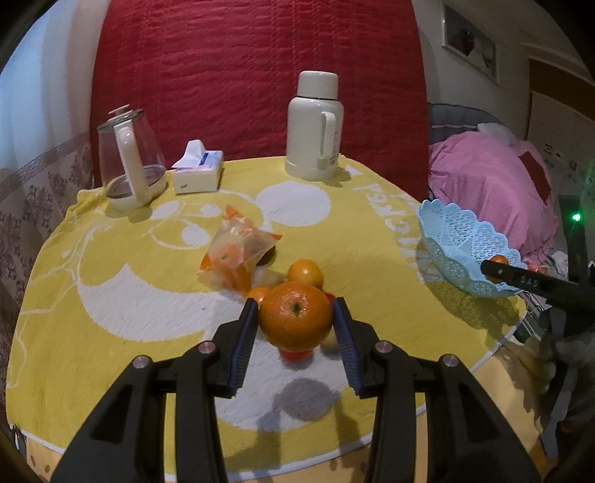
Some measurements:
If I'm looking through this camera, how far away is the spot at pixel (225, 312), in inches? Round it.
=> 9 inches
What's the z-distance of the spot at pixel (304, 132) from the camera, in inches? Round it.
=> 17 inches
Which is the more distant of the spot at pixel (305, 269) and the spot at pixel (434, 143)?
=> The spot at pixel (434, 143)
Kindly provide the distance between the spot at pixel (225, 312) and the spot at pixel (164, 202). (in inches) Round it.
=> 12 inches
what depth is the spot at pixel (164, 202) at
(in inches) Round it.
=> 15 inches
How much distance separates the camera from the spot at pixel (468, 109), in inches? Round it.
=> 48 inches
